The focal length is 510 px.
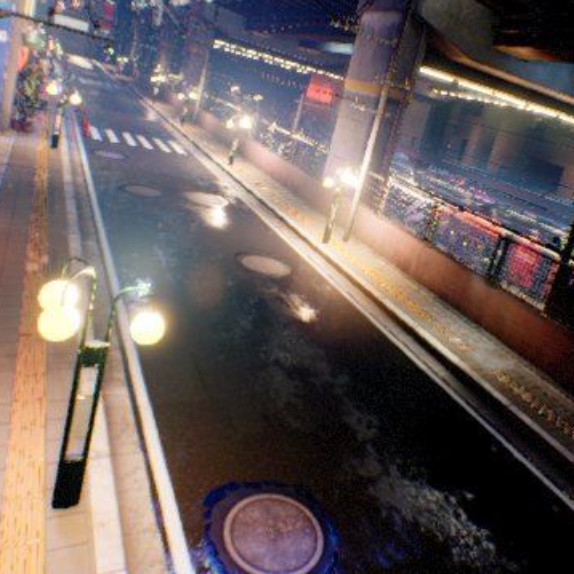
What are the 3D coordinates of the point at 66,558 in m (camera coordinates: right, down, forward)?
(-1.80, 2.21, 5.01)

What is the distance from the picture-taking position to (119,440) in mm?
6670

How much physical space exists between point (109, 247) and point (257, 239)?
4.30 m

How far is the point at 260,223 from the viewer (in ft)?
54.4

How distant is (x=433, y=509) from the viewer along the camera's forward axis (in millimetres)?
6641

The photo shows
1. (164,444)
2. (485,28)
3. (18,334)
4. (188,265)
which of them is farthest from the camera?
(485,28)

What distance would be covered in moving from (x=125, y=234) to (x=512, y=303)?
9200 mm

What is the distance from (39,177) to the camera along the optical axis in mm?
15019

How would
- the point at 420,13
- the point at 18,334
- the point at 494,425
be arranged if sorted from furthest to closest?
1. the point at 420,13
2. the point at 494,425
3. the point at 18,334

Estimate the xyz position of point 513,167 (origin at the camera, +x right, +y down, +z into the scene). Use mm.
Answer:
(29825, -15664, 62690)

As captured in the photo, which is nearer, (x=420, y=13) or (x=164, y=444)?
(x=164, y=444)

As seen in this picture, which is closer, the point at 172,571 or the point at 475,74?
the point at 172,571

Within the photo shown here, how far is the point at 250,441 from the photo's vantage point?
711 centimetres

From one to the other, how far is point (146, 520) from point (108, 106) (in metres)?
33.5

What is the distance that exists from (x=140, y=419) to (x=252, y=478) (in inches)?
64.8

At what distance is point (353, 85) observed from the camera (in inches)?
790

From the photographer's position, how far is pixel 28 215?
39.7 ft

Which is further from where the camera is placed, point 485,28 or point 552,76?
point 552,76

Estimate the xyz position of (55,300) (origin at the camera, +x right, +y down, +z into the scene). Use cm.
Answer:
(-191, 6, 466)

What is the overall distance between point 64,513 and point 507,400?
6.91 meters

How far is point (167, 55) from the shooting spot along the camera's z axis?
2218 inches

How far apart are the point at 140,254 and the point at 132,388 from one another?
16.6 ft

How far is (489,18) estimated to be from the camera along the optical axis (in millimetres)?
17943
